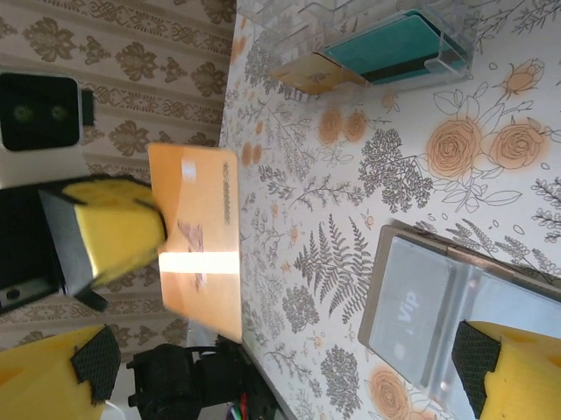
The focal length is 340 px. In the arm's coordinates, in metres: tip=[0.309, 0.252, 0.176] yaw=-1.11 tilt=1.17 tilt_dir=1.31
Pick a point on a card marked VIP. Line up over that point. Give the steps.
Card marked VIP: pixel (408, 306)
Where the gripper would land: (558, 310)
Offset right in the picture ≈ -0.093 m
Offset up in the picture ≈ -0.002 m
Picture right, in the arm's axes = (cos(yaw), sin(yaw)) = (cos(-1.11), sin(-1.11)) = (0.445, -0.896)
Picture up, in the arm's axes = (-sin(yaw), cos(yaw)) = (0.896, 0.445)
Move = offset right · picture right + offset up · picture up = -0.093 · (0.445, -0.896) + (-0.002) · (0.896, 0.445) = (-0.043, 0.082) m
Target = tip + move = (0.309, 0.252) + (-0.043, 0.082) = (0.266, 0.334) m
Length of the move = √((-0.043)² + 0.082²) = 0.093 m
Lined up already (within 0.02 m)? 0.093 ≥ 0.02, so no
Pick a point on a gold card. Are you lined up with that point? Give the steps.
Gold card: pixel (315, 74)
Where the gripper would land: (558, 310)
Offset right in the picture ≈ -0.150 m
Offset up in the picture ≈ 0.209 m
Picture right, in the arm's axes = (cos(yaw), sin(yaw)) = (cos(-1.11), sin(-1.11)) = (0.445, -0.896)
Picture up, in the arm's axes = (-sin(yaw), cos(yaw)) = (0.896, 0.445)
Move = offset right · picture right + offset up · picture up = -0.150 · (0.445, -0.896) + 0.209 · (0.896, 0.445) = (0.121, 0.227) m
Target = tip + move = (0.309, 0.252) + (0.121, 0.227) = (0.430, 0.479) m
Length of the move = √(0.121² + 0.227²) = 0.257 m
Lined up (within 0.02 m)? 0.257 ≥ 0.02, so no
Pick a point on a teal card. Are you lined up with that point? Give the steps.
Teal card: pixel (387, 44)
Where the gripper would land: (558, 310)
Offset right in the picture ≈ -0.055 m
Offset up in the picture ≈ 0.175 m
Picture right, in the arm's axes = (cos(yaw), sin(yaw)) = (cos(-1.11), sin(-1.11)) = (0.445, -0.896)
Picture up, in the arm's axes = (-sin(yaw), cos(yaw)) = (0.896, 0.445)
Move = offset right · picture right + offset up · picture up = -0.055 · (0.445, -0.896) + 0.175 · (0.896, 0.445) = (0.132, 0.127) m
Target = tip + move = (0.309, 0.252) + (0.132, 0.127) = (0.441, 0.379) m
Length of the move = √(0.132² + 0.127²) = 0.183 m
Lined up (within 0.02 m)? 0.183 ≥ 0.02, so no
